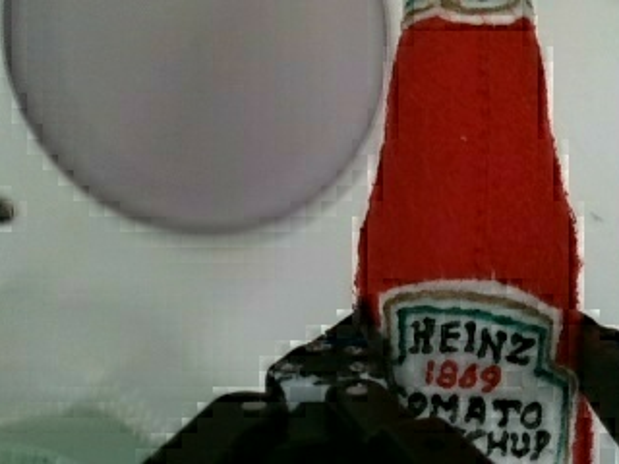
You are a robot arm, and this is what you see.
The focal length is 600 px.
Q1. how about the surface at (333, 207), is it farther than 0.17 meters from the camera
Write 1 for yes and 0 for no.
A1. 1

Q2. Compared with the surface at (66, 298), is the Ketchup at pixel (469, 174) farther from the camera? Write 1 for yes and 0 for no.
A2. 0

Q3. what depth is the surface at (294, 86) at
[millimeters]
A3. 333 millimeters

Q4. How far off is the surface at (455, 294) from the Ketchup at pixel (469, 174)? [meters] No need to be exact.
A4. 0.03 meters

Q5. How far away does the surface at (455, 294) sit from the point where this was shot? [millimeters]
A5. 141 millimeters

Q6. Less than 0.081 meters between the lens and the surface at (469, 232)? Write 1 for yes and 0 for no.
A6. 0

